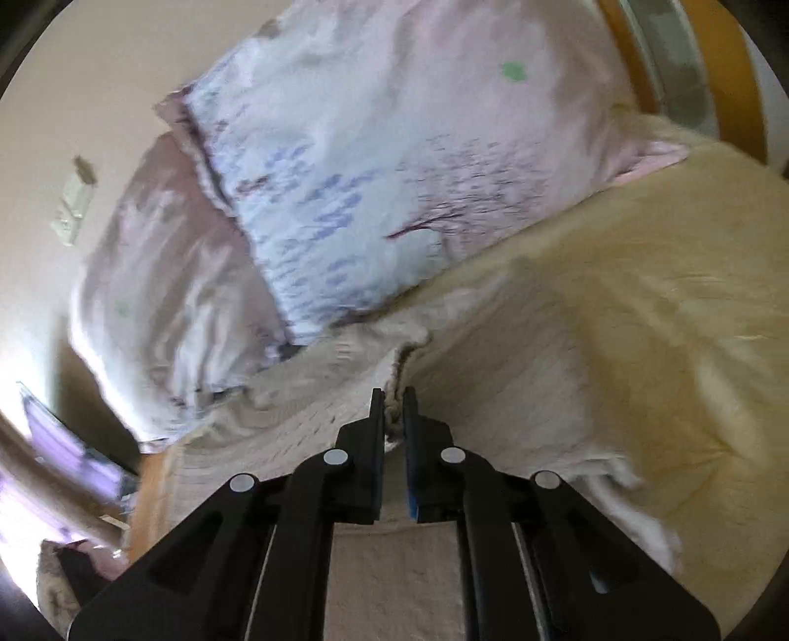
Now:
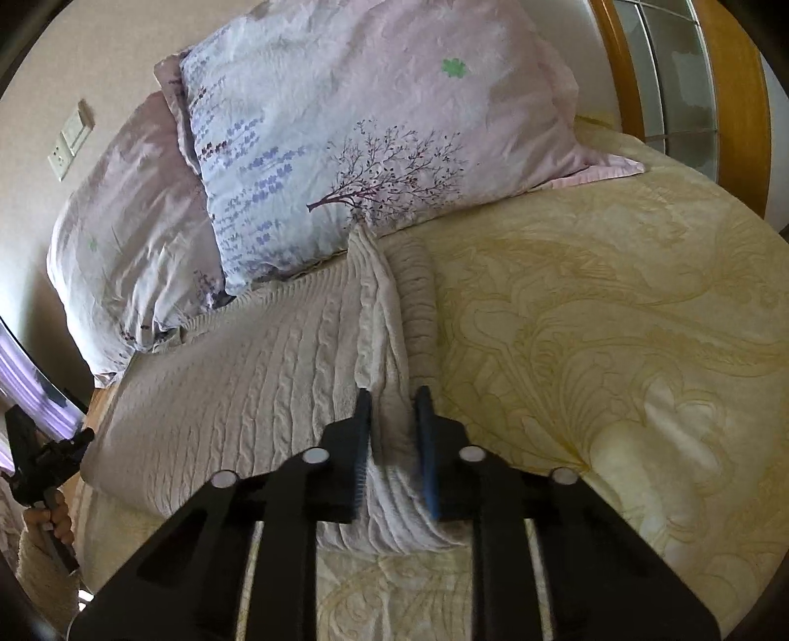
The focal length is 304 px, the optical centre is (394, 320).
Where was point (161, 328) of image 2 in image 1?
[217, 389]
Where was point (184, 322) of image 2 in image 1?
[246, 380]
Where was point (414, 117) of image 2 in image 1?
[490, 128]
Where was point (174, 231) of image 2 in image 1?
[217, 284]
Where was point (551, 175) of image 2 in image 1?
[616, 171]
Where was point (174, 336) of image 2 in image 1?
[235, 395]
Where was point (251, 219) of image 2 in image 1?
[318, 259]
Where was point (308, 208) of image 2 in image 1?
[389, 239]
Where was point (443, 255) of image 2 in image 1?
[547, 272]
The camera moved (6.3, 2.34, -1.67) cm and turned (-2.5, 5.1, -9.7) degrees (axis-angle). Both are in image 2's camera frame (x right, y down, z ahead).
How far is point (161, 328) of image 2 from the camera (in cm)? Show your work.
Same point in image 1: (217, 389)
Lens distortion: too large to triangulate
Depth ≈ 34.8 cm
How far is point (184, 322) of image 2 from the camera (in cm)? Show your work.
Same point in image 1: (246, 380)
Lens distortion: too large to triangulate
Depth ≈ 34.5 cm
